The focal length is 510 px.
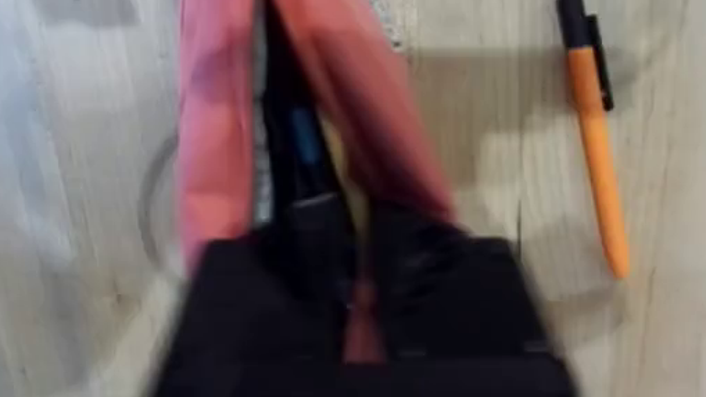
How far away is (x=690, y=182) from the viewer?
0.793ft

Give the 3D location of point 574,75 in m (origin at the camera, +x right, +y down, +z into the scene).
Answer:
(0.099, -0.055, 0.225)

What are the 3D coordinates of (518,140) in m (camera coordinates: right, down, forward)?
(0.078, -0.028, 0.240)

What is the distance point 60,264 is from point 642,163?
0.982 feet

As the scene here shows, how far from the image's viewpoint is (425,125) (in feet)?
0.790

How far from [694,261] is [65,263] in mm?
322

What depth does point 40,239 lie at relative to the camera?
0.880 feet

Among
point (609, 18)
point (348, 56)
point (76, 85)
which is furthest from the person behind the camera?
point (76, 85)

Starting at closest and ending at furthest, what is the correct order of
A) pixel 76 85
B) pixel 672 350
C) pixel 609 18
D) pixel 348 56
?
pixel 348 56
pixel 609 18
pixel 76 85
pixel 672 350

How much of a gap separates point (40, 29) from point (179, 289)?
0.145m

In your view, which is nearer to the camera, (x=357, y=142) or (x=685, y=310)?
(x=357, y=142)

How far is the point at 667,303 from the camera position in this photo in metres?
0.259

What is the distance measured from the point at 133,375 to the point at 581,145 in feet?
0.873

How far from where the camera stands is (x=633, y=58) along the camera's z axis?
22.8 centimetres

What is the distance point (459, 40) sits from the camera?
0.752 ft

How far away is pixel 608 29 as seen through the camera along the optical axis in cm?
22.5

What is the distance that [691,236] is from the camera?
24.9 cm

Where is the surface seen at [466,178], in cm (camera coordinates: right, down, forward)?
(5.5, -1.0, 24.7)

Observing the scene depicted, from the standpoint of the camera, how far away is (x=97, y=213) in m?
0.262

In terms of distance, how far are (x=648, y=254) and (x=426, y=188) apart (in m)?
0.131

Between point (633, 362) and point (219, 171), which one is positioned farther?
point (633, 362)

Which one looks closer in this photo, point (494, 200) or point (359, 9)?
point (359, 9)

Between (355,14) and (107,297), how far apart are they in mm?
201
